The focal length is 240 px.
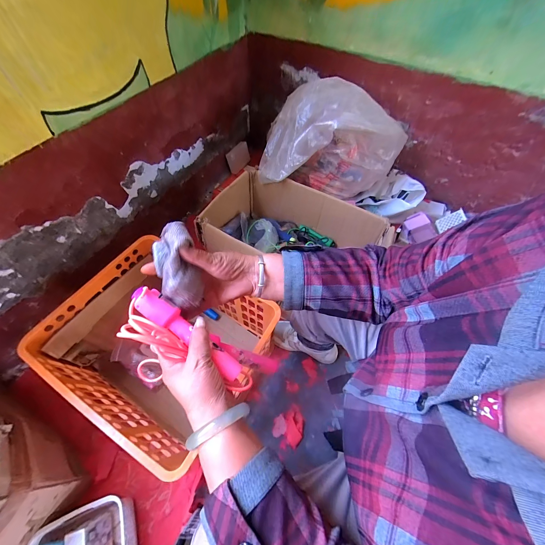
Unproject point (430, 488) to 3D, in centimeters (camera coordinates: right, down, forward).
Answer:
(12.6, 17.3, 19.3)

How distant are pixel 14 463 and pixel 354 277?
2.354 ft

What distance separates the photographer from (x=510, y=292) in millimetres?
187

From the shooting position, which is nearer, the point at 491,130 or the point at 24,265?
the point at 24,265

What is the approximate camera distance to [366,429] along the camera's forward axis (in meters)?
0.278

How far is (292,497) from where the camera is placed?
0.781ft

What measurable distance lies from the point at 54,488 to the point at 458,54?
1586 millimetres

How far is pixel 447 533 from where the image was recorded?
0.166 metres

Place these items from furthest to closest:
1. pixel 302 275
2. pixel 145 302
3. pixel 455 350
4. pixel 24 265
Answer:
pixel 24 265 → pixel 302 275 → pixel 145 302 → pixel 455 350

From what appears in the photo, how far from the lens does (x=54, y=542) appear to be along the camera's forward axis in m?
0.523

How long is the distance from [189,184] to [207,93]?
390 mm

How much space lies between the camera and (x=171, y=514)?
60.8 centimetres

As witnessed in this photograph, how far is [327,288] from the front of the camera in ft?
1.132

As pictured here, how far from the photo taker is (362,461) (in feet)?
0.838

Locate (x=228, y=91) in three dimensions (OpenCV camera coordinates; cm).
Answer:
(-20.7, -86.0, 114.3)

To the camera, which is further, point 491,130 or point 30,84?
point 491,130

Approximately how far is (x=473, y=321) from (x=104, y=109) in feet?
3.039

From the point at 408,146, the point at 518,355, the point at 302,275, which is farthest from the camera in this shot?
the point at 408,146

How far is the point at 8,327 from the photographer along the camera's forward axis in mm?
661

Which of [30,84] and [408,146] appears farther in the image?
[408,146]

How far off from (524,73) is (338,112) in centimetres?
57.3

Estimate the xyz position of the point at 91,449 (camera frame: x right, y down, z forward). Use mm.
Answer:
(-509, 498, 678)

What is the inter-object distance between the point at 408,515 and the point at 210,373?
0.212m
